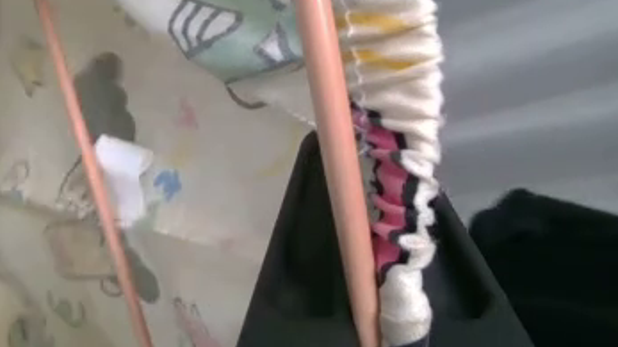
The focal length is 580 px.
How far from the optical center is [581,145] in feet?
3.458

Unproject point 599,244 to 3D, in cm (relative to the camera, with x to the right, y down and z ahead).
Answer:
(29.1, 7.1, 58.3)

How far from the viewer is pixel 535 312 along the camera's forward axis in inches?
21.56

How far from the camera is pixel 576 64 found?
1.082 metres

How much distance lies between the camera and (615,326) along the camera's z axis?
0.497 m

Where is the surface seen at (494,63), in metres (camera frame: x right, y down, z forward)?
(0.386, -0.231, 1.203)

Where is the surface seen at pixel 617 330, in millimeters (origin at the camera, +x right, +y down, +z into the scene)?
(262, 133, 495)

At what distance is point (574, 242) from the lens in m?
0.597

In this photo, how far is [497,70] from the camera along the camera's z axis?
119.5cm

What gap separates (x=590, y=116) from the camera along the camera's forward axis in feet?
3.443

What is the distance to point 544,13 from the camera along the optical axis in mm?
1141

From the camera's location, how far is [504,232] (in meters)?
0.655
